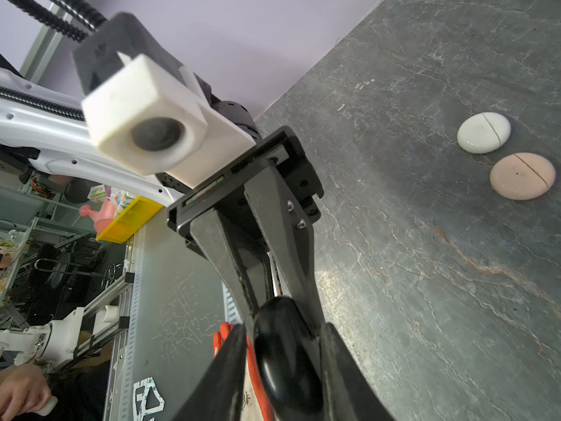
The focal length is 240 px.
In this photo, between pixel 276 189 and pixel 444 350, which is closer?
pixel 276 189

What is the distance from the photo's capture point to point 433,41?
1.247ft

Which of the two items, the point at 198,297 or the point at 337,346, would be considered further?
the point at 198,297

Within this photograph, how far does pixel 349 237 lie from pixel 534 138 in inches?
9.45

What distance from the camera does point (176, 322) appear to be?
547mm

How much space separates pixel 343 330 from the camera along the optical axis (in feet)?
1.073

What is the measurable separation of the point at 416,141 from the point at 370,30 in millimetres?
283

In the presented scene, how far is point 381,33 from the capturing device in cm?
45.3

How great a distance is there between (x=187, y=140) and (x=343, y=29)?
1.970 ft

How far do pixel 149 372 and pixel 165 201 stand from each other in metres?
0.408

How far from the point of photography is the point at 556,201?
242 millimetres

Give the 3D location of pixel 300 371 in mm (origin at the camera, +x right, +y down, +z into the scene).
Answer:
(7, 55, 88)

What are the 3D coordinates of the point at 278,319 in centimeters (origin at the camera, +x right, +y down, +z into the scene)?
(-0.1, 4.1, 9.7)

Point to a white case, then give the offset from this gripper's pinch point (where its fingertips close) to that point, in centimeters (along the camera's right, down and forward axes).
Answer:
(484, 132), offset (24.6, -13.5, 18.4)

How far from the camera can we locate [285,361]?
0.088m

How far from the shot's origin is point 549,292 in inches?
8.90

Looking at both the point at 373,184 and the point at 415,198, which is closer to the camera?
the point at 415,198

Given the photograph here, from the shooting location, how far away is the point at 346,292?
0.340 meters
